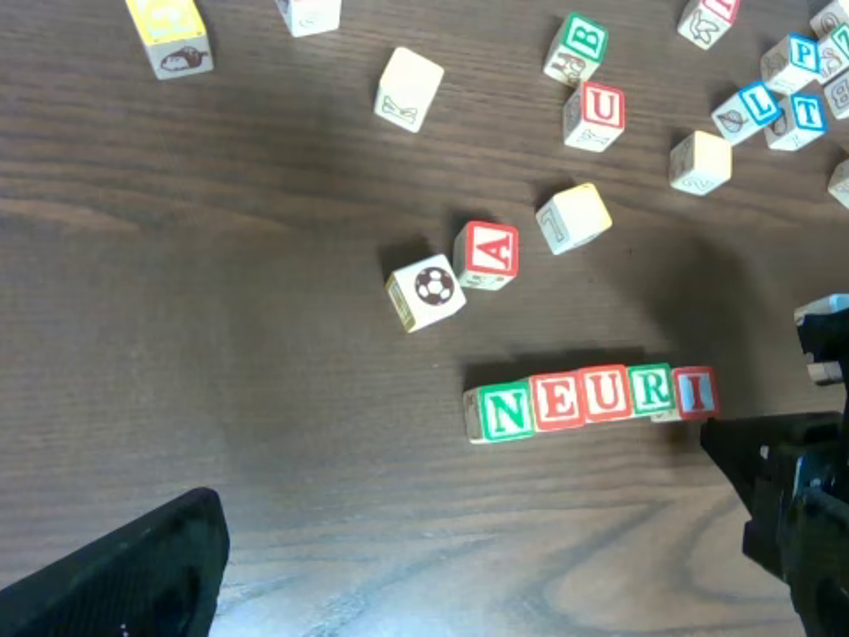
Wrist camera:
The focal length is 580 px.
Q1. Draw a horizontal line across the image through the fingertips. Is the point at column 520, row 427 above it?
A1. Yes.

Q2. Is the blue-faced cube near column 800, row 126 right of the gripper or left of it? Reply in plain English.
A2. That's right.

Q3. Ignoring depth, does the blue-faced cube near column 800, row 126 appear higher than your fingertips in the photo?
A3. Yes.

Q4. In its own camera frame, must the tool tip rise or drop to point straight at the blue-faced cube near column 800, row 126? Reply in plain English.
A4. Go up to aim at the blue-faced cube near column 800, row 126.

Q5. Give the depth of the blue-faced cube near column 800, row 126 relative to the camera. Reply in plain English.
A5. I'd say 425 mm.

